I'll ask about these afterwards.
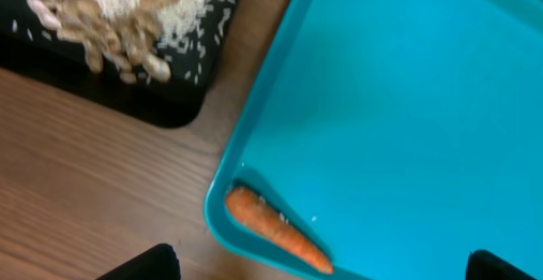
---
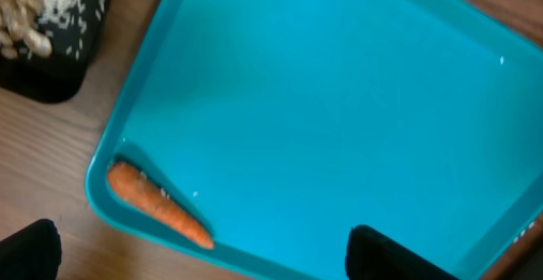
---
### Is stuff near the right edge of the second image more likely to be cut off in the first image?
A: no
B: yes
B: yes

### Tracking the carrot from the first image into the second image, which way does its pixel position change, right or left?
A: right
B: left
B: left

